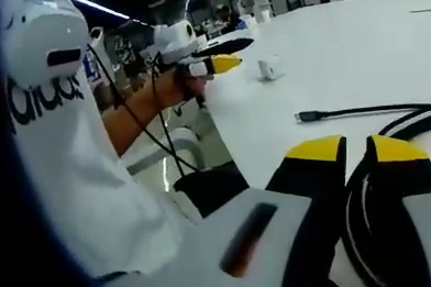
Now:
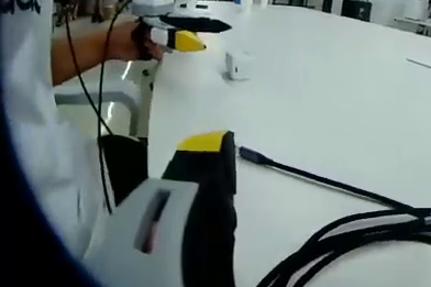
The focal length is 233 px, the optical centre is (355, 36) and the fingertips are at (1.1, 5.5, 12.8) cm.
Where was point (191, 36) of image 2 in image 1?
[226, 57]
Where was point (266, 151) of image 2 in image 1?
[320, 111]
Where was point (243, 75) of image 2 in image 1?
[279, 72]
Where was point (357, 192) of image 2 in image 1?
[391, 108]
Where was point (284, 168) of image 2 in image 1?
[336, 113]
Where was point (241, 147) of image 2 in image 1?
[300, 113]
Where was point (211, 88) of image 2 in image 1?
[257, 94]
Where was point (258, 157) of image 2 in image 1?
[316, 114]
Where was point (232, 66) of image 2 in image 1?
[267, 69]
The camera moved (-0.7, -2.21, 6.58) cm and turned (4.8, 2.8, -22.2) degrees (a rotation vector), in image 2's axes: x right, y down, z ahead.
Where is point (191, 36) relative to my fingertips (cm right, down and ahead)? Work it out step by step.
Same point in image 1: (226, 57)
Lens distortion: too large to triangulate
Estimated depth ≈ 24.5 cm
Right of the camera ≈ -21.0 cm
Down from the camera ≈ 0.0 cm
From the fingertips = (right, down, depth) − fingertips = (-21.0, 0.0, 24.5) − (1.1, 5.5, 12.8) = (-22.1, -5.5, 11.7) cm
Between the fingers? no
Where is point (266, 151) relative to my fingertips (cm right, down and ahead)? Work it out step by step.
Same point in image 1: (320, 111)
Lens distortion: too large to triangulate
Estimated depth ≈ 18.0 cm
Right of the camera ≈ -8.0 cm
Down from the camera ≈ 10.4 cm
From the fingertips = (right, down, depth) − fingertips = (-8.0, 10.4, 18.0) − (1.1, 5.5, 12.8) = (-9.1, 4.9, 5.2) cm
Between the fingers? no
